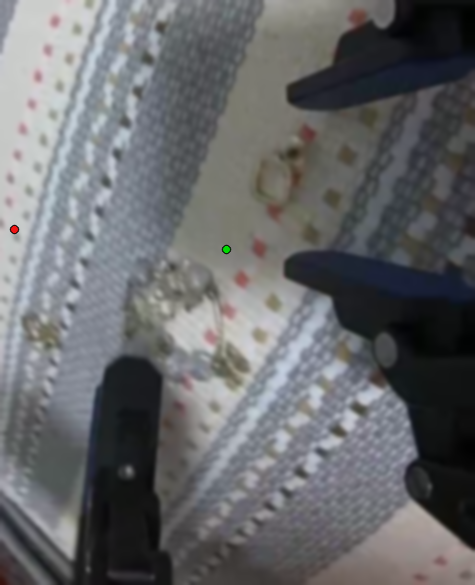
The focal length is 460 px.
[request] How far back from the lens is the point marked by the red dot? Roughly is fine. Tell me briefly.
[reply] About 21 cm from the camera.
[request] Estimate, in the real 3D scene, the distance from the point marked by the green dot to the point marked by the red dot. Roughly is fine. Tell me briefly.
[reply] Roughly 12 cm in a straight line.
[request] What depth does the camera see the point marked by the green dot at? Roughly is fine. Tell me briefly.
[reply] I'd estimate 15 cm.
